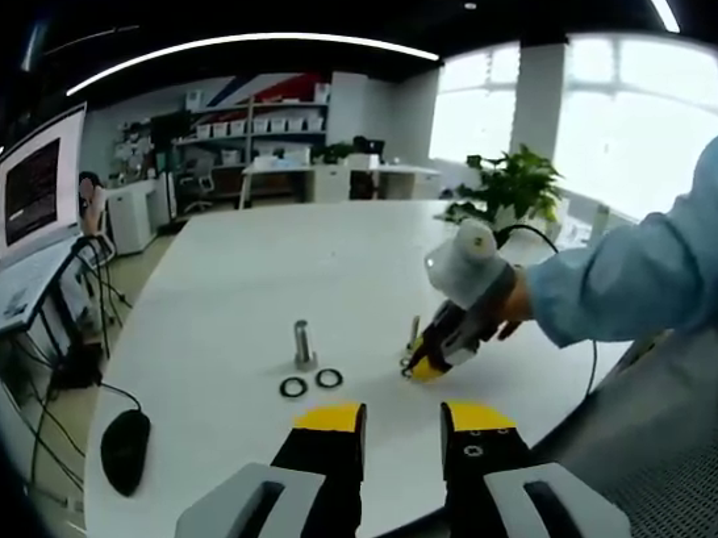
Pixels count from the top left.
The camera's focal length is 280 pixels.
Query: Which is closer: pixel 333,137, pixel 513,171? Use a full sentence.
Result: Comparing how far pixel 333,137 and pixel 513,171 are from the camera, the nearer is pixel 513,171.
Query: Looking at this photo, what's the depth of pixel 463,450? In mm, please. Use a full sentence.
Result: The camera is separated from pixel 463,450 by 67 millimeters.
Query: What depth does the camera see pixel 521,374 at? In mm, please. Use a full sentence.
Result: Measured from the camera, pixel 521,374 is 332 millimeters away.
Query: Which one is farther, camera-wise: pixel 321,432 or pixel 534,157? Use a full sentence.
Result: Depth comparison of pixel 321,432 and pixel 534,157: the farther is pixel 534,157.
